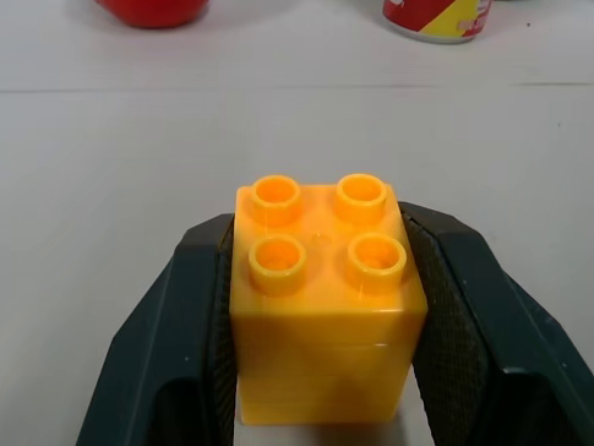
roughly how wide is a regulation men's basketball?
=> A regulation men's basketball is about 24 cm in diameter.
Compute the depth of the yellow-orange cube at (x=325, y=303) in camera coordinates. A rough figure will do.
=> 8 cm
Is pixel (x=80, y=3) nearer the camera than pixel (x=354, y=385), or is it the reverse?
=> pixel (x=354, y=385)
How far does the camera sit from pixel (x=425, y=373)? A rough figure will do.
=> 8 cm
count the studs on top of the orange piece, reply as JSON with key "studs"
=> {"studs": 4}
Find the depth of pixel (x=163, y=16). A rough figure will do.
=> 24 cm
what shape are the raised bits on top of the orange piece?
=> Short hollow cylinders
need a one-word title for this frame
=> Gripped
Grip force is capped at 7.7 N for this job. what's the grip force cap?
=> 7.7 N
